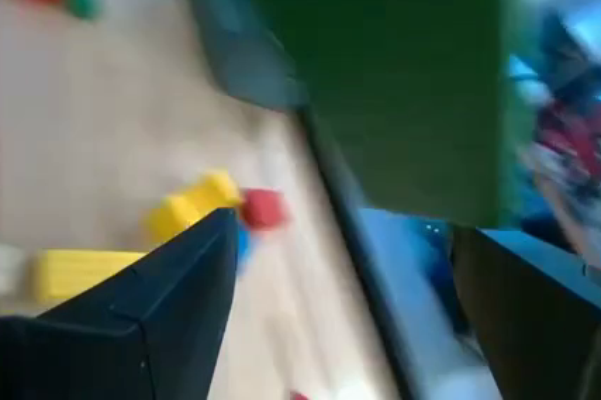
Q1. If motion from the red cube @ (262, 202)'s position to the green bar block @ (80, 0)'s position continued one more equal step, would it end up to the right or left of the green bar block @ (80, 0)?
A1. left

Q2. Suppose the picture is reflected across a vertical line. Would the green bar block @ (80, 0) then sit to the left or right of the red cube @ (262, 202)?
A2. right

